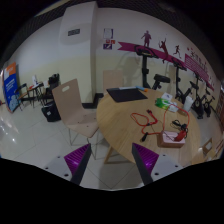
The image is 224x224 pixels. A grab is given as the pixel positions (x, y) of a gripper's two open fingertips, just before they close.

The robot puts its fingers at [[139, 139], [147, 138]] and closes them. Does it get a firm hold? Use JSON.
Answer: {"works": false, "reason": "slips"}

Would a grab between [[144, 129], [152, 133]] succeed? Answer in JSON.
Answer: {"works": false, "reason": "misses"}

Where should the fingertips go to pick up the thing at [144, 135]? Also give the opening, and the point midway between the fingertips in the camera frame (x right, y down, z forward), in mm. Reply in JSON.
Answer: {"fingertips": [[141, 134], [148, 138]], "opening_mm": 39, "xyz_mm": [164, 124, 401]}

